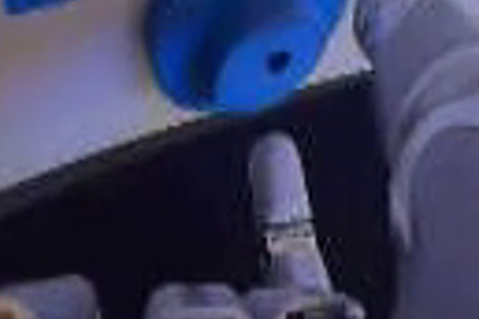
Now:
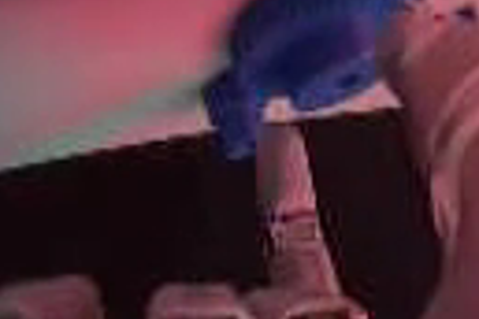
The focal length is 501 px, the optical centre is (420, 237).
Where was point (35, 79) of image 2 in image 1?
out of view
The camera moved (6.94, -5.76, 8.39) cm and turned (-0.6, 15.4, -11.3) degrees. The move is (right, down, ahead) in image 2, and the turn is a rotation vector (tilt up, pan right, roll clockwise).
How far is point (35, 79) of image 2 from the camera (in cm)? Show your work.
Match in image 1: out of view, so can't triangulate
Depth by eye ≈ 10.3 cm
